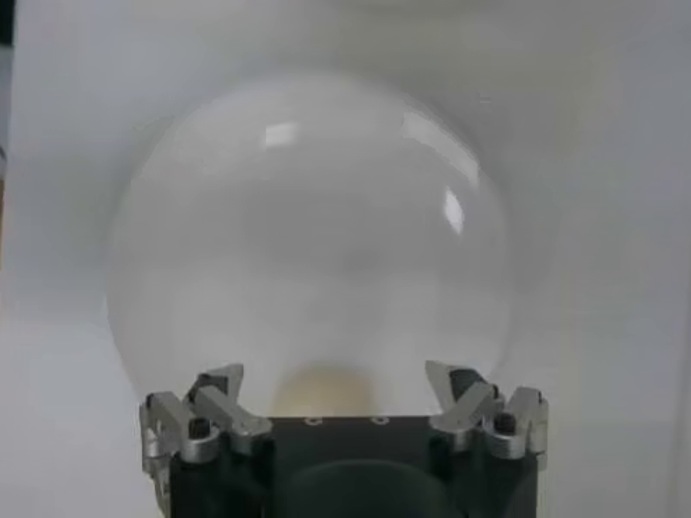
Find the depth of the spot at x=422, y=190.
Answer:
around 374mm
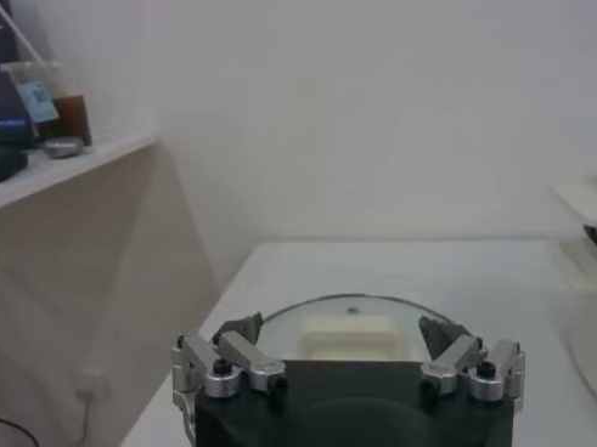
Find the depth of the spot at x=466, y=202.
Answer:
around 625mm
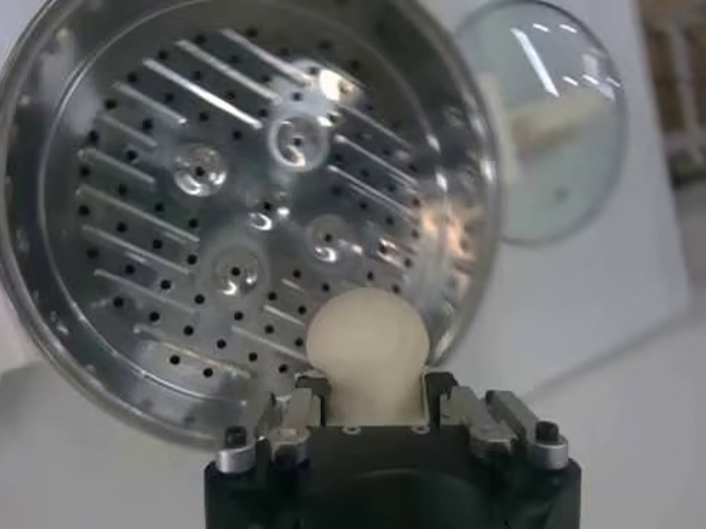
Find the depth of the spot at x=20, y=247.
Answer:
around 253mm
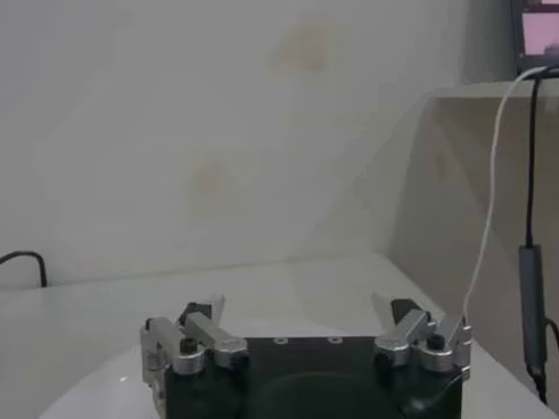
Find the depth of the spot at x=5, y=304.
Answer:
around 504mm
